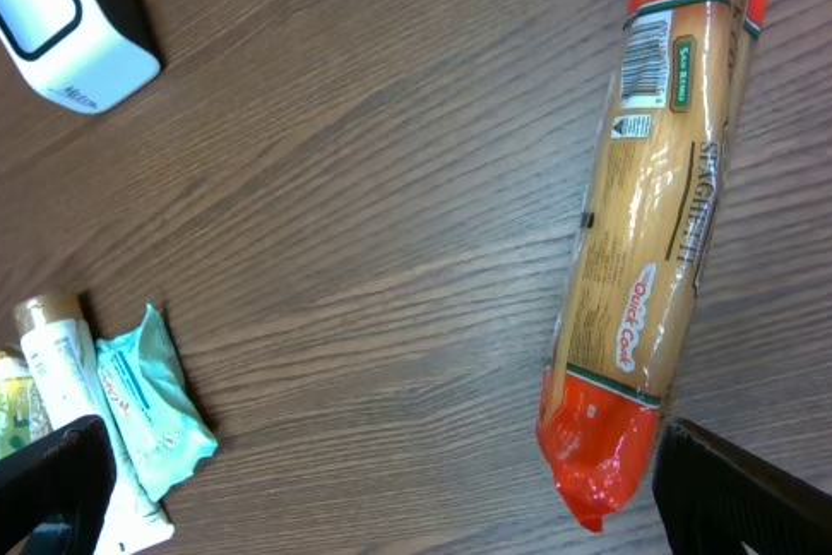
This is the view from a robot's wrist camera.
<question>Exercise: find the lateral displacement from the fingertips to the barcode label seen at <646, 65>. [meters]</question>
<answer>0.124 m right, more or less.</answer>
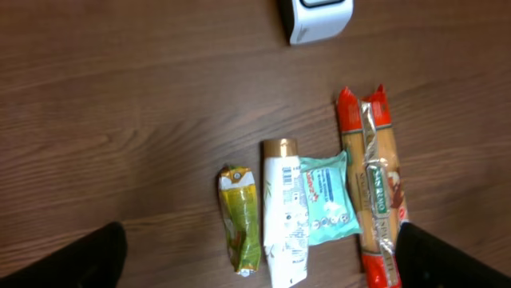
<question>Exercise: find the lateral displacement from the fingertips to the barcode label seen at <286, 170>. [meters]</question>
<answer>0.040 m right, more or less.</answer>
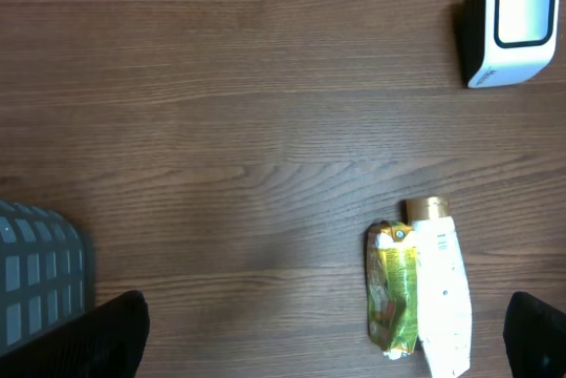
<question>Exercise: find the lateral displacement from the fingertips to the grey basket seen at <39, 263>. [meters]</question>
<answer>0.235 m left, more or less.</answer>
